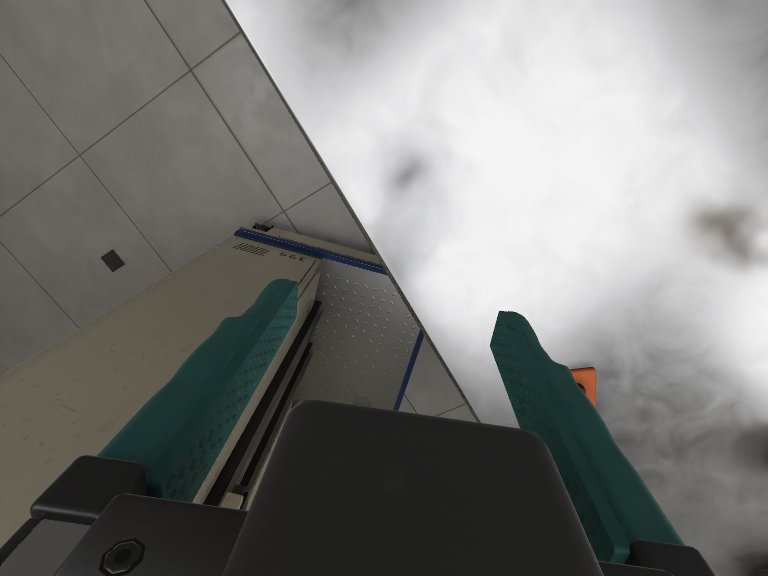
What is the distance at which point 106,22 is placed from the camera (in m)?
1.103

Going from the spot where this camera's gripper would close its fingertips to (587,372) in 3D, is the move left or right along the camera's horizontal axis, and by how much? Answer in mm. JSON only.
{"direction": "right", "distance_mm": 208}

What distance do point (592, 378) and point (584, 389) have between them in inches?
0.77

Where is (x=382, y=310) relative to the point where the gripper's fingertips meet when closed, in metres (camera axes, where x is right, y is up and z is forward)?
(-0.009, -0.055, 1.019)

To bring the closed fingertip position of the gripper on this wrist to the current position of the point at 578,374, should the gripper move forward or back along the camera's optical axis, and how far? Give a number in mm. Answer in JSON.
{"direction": "forward", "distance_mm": 261}

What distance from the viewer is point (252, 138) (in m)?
1.189

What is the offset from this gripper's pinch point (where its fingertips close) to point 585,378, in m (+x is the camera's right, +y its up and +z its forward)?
(0.207, -0.084, 0.262)

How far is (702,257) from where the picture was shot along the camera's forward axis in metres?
0.383

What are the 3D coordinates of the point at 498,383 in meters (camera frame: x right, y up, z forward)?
(0.125, -0.105, 0.449)

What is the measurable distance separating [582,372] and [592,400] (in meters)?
0.038

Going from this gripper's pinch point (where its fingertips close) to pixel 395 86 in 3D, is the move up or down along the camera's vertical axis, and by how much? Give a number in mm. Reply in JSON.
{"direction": "up", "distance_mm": 181}

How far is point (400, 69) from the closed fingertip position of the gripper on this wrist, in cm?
26.0

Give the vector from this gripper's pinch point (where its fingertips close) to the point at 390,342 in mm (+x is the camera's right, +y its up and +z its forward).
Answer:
(15, -152, 1056)

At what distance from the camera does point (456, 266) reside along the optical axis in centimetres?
40.3

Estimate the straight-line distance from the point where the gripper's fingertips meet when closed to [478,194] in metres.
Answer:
0.243

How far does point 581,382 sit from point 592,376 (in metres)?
0.013

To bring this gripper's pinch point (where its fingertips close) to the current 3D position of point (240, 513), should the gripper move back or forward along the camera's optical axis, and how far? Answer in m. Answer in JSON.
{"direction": "back", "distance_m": 0.110}

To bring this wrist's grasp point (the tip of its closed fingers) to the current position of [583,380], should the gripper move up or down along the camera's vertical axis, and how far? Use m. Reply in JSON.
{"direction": "down", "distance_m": 0.087}

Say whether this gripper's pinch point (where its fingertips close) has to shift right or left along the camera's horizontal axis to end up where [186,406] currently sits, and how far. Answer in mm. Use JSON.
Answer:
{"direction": "left", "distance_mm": 48}

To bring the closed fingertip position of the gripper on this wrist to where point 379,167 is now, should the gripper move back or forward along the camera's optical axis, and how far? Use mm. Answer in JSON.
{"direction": "forward", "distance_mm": 205}
